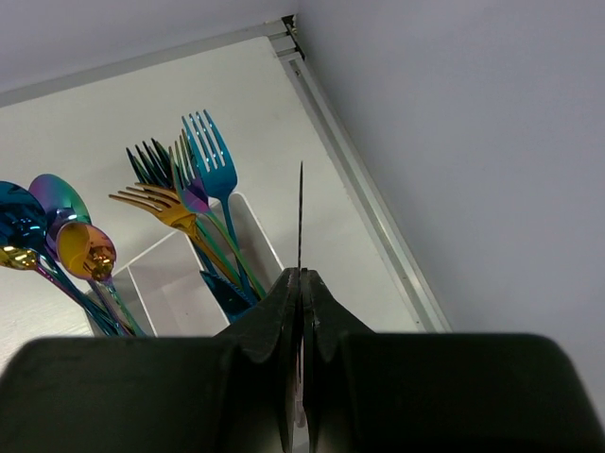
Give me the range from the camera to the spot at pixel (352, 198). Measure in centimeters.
41.5 centimeters
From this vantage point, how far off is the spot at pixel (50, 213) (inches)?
9.7 inches
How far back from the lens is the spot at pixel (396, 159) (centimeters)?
39.8 centimeters
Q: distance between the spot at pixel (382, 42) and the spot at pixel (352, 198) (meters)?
0.159 meters
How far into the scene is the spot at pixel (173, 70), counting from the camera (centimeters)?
44.6 centimeters
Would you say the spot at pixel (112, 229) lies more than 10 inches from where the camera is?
Yes
